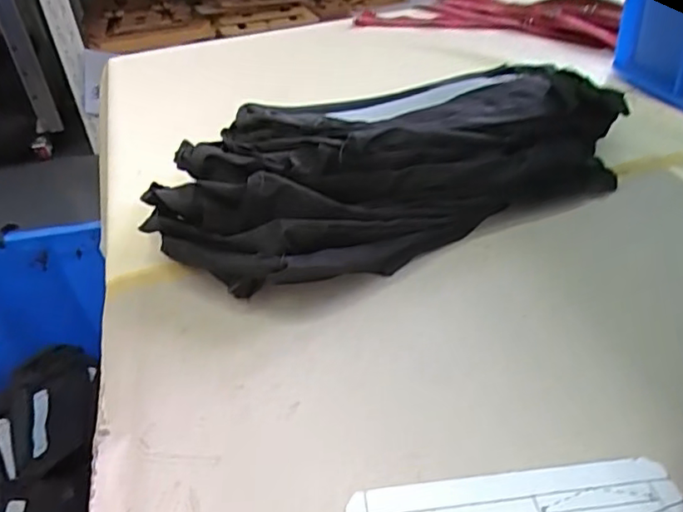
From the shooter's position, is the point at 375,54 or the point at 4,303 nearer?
the point at 375,54

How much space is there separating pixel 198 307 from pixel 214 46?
1.444 feet

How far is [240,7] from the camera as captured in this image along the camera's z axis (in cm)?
208.7

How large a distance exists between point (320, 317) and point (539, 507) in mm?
137

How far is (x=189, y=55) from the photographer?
66.2 centimetres

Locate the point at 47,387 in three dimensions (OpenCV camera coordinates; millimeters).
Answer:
(-571, 256, 1154)

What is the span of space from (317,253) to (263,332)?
0.05 metres

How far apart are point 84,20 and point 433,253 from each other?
1998mm

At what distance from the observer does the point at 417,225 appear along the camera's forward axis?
0.33 meters

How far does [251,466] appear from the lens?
0.801 feet

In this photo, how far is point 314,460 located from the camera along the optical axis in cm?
24.4

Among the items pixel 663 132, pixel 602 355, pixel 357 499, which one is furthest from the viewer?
pixel 663 132

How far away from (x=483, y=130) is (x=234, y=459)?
0.730ft

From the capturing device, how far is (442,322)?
0.31 meters

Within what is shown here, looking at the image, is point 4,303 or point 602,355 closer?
point 602,355

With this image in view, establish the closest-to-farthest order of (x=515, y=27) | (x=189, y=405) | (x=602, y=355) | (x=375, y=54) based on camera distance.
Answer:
1. (x=189, y=405)
2. (x=602, y=355)
3. (x=515, y=27)
4. (x=375, y=54)

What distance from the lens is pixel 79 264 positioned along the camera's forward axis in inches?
42.53

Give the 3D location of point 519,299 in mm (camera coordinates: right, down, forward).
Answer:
(97, 24, 324)

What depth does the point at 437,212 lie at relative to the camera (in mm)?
337

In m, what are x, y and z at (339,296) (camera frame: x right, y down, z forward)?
(-0.001, 0.022, 0.323)

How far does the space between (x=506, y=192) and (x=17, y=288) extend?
101.1 cm

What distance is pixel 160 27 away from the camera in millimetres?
2112
